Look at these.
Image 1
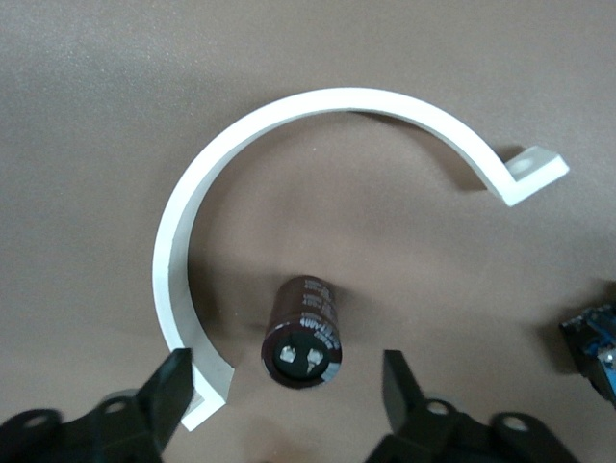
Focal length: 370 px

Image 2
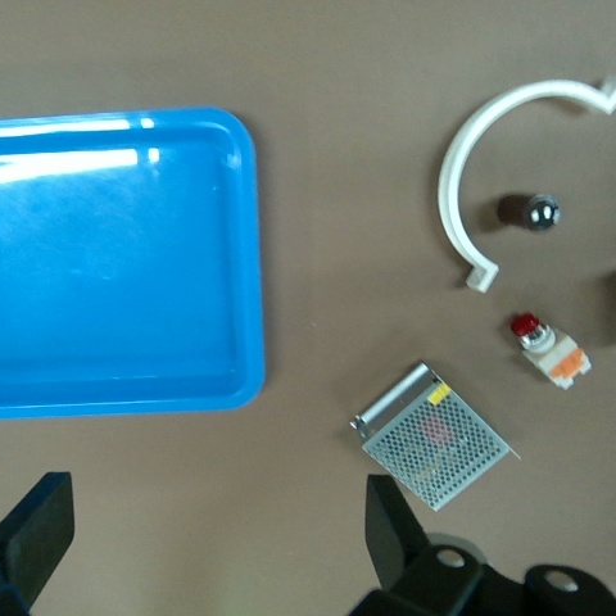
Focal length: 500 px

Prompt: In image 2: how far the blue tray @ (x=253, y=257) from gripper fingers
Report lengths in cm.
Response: 28.5 centimeters

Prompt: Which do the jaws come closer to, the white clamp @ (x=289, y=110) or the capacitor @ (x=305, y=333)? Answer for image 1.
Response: the capacitor

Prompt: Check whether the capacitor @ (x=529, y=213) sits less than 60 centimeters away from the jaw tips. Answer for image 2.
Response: yes

